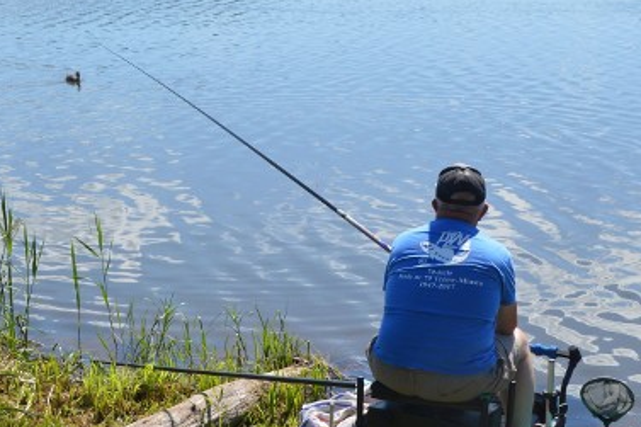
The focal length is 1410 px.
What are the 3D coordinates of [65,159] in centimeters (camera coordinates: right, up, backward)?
(-242, 52, -1354)

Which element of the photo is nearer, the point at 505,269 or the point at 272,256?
the point at 505,269

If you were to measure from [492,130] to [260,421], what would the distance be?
750 centimetres

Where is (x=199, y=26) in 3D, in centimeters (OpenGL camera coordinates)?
(-173, 269, -2035)

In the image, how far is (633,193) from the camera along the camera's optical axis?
11.8 metres

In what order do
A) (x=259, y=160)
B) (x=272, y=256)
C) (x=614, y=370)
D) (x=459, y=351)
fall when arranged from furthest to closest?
(x=259, y=160) → (x=272, y=256) → (x=614, y=370) → (x=459, y=351)

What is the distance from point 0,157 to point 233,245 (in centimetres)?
368

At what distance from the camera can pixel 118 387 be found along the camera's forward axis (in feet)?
23.0

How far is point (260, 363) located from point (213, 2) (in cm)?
1501

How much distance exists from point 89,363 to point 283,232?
11.6 feet

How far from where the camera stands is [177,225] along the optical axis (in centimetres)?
1149

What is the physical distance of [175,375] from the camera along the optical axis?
290 inches

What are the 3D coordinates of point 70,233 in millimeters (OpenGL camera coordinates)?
(-1962, -160, -11200)

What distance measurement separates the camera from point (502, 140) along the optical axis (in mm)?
13494

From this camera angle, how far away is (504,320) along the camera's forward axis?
504 centimetres

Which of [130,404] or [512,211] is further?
[512,211]

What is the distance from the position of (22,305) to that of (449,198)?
17.2 feet

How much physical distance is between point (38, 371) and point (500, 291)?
3.15 metres

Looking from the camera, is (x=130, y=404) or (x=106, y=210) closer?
(x=130, y=404)

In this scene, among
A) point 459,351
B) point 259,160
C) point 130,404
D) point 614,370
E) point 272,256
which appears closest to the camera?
point 459,351

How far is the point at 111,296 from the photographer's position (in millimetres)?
9899

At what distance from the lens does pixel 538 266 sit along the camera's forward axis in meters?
10.1

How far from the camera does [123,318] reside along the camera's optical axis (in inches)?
370
